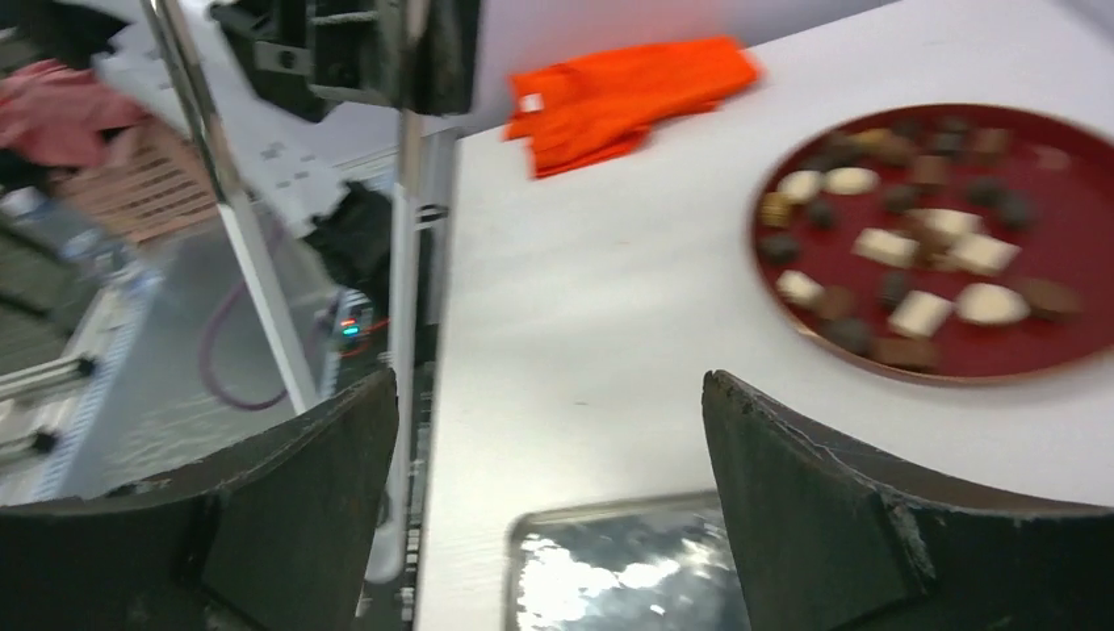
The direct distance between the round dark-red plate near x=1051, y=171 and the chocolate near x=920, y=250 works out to 14 centimetres.
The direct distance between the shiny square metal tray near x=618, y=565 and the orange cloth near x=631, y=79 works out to 58 centimetres.
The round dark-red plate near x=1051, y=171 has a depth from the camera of 48 centimetres.
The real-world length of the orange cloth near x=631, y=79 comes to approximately 33 centimetres.
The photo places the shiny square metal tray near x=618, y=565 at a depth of 41 centimetres.
